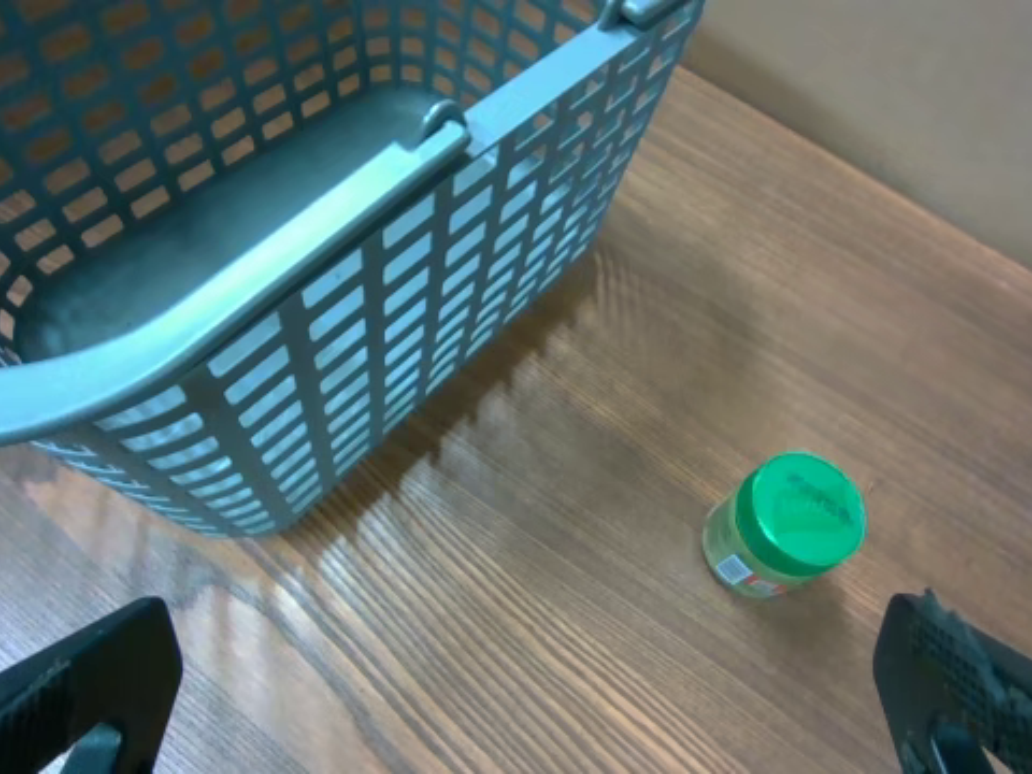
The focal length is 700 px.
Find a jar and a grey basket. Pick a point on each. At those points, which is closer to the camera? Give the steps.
Jar: at (783, 527), depth: about 37.4 cm
Grey basket: at (211, 211), depth: about 50.6 cm
Comparison: 37.4 < 50.6
Closer to the camera: jar
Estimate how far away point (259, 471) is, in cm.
29.9
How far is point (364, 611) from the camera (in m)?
0.41
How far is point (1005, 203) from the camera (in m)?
0.60
